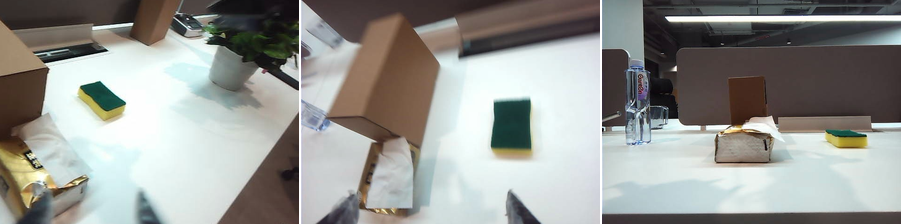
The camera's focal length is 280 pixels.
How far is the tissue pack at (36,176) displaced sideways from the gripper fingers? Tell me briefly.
Approximately 11 centimeters left.
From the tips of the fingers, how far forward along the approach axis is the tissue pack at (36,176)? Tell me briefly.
About 22 centimeters, forward only.
